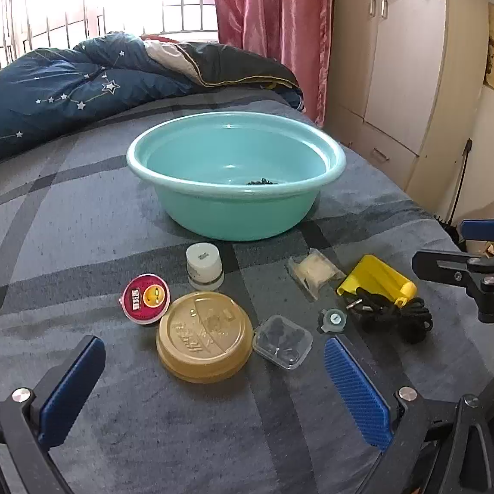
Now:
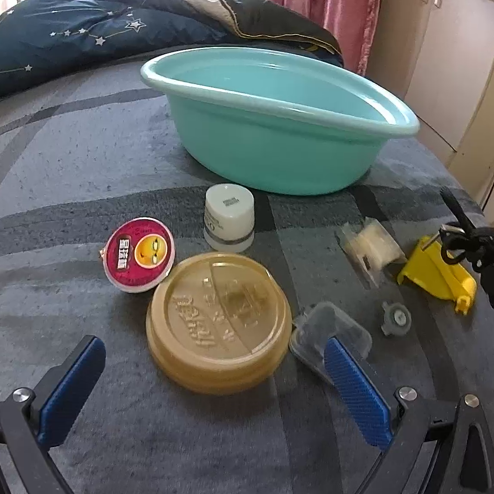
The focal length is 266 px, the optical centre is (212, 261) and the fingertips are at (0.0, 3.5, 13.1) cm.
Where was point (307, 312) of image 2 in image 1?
[263, 324]
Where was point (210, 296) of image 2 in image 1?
[196, 320]
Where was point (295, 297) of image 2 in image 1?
[255, 315]
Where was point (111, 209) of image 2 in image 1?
[119, 267]
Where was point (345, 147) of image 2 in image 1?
[290, 200]
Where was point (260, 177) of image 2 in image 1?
[226, 232]
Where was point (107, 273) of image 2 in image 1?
[126, 314]
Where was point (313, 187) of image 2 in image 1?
[267, 233]
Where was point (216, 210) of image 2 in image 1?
[194, 263]
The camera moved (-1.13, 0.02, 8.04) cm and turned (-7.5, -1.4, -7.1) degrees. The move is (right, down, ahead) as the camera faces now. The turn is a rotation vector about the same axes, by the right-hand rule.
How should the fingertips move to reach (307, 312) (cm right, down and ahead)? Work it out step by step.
Same point in image 1: (263, 324)
Lens distortion: too large to triangulate
Depth by eye ~ 14.9 cm
Right of the camera ~ 5.6 cm
Down from the camera ~ 3.1 cm
Offset = (right, down, depth) - fingertips = (5.6, 3.1, 14.9) - (0.0, 3.5, 13.1) = (5.6, -0.4, 1.8) cm
Between the fingers? no
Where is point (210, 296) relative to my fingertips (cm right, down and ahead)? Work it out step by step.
Same point in image 1: (196, 320)
Lens distortion: too large to triangulate
Depth by eye ~ 14.2 cm
Right of the camera = (x - centre x) * depth / focal length = (210 - 212) * 14.2 / 266 = -0.1 cm
Down from the camera = (y - centre y) * depth / focal length = (296 - 261) * 14.2 / 266 = 1.9 cm
Offset = (right, down, depth) - fingertips = (-0.1, 1.9, 14.2) - (0.0, 3.5, 13.1) = (-0.1, -1.6, 1.1) cm
Between the fingers? no
